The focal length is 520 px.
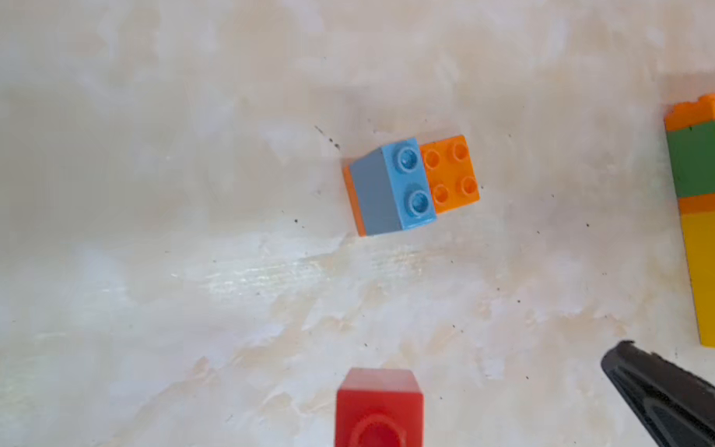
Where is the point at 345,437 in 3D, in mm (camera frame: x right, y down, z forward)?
(-2, 33, 88)

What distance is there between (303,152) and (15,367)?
0.134 metres

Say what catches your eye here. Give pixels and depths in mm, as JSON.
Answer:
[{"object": "light blue brick", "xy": [401, 183], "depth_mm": 201}, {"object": "red brick", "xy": [377, 437], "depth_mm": 88}, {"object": "orange plate", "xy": [453, 170], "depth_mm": 236}]

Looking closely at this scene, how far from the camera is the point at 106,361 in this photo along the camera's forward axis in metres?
0.205

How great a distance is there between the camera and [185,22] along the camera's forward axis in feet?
0.735

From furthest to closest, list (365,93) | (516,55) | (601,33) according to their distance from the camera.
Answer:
(601,33), (516,55), (365,93)

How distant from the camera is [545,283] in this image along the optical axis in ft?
0.914

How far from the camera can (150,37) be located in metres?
0.219

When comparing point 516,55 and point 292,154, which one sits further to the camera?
point 516,55

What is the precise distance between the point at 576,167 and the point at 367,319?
5.83 inches

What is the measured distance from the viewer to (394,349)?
24.6 centimetres

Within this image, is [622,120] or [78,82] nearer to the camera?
[78,82]

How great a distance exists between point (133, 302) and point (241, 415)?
0.203ft

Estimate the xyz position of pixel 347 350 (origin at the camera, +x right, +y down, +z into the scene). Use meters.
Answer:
(-0.004, 0.053, 0.238)

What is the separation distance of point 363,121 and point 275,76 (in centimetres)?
4.5

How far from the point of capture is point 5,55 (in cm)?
20.0

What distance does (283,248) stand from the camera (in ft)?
0.760

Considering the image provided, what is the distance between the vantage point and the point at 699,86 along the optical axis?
1.092ft
